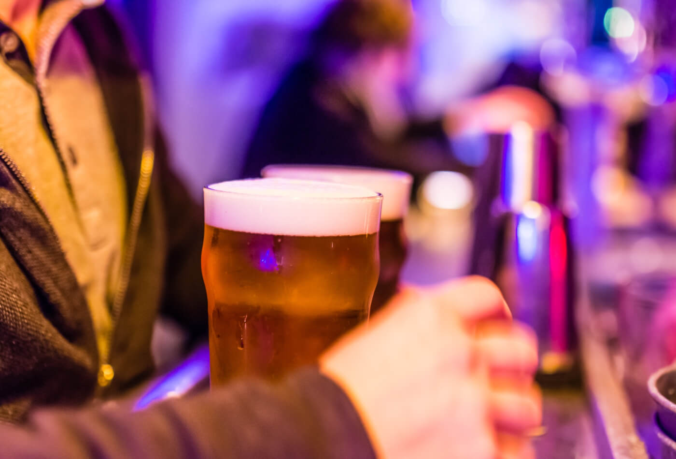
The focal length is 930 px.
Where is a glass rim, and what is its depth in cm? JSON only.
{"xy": [292, 197], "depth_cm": 43.4}
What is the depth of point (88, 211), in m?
0.64
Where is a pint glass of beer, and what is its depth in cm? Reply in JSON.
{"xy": [285, 269], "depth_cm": 43.6}
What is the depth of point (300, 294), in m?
0.44
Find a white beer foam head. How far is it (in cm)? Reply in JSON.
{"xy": [292, 207], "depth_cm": 43.3}
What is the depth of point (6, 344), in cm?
49.5
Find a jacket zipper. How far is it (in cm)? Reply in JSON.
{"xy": [128, 259], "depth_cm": 68.1}
